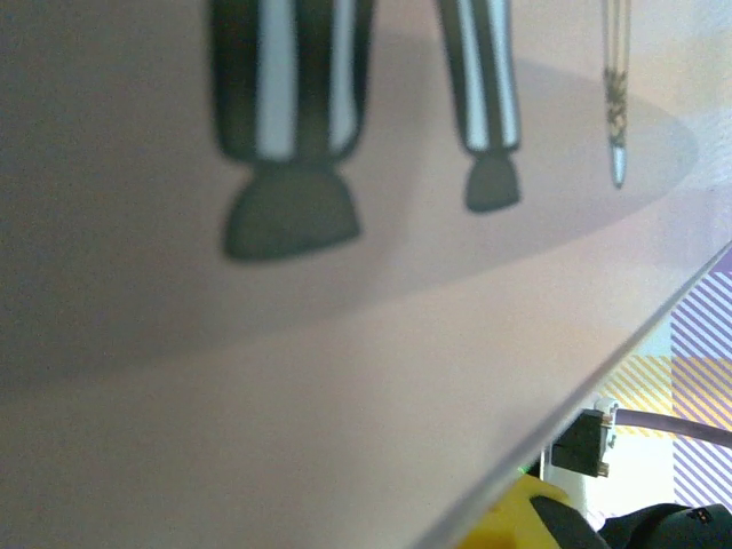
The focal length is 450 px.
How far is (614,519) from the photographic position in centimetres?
22.0

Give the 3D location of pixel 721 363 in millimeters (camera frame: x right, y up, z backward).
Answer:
(368, -89, -452)

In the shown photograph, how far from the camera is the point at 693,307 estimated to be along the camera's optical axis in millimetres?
461

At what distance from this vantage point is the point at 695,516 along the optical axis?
0.672ft

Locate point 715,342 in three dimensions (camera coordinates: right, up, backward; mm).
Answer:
(364, -68, -454)

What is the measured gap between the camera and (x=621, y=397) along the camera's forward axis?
48.5cm

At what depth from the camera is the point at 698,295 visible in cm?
45.9

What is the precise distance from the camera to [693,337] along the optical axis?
0.461 meters

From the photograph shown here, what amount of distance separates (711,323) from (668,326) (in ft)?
0.125

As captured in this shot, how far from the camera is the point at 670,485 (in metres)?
0.466

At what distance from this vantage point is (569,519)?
56mm

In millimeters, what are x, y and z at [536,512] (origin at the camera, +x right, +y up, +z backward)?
(23, -31, -58)

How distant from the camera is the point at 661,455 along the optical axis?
0.472 metres
